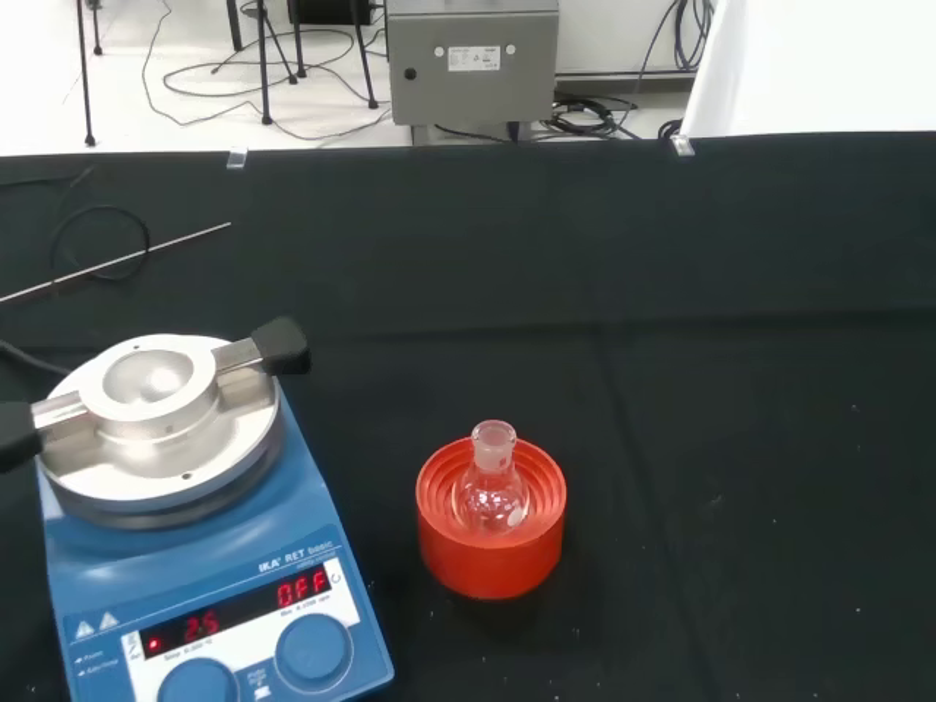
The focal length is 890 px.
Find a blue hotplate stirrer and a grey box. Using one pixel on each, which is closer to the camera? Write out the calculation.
Blue hotplate stirrer: at (196, 584), depth ≈ 49.9 cm
Grey box: at (471, 62), depth ≈ 233.3 cm
Compare the depths: 49.9 < 233.3
Closer to the camera: blue hotplate stirrer
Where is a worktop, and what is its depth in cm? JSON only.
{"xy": [733, 379], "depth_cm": 71.5}
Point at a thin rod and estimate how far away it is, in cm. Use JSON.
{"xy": [117, 261], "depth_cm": 82.7}
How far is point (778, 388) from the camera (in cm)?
70.8
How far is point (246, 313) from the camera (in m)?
0.77
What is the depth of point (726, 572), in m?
0.57
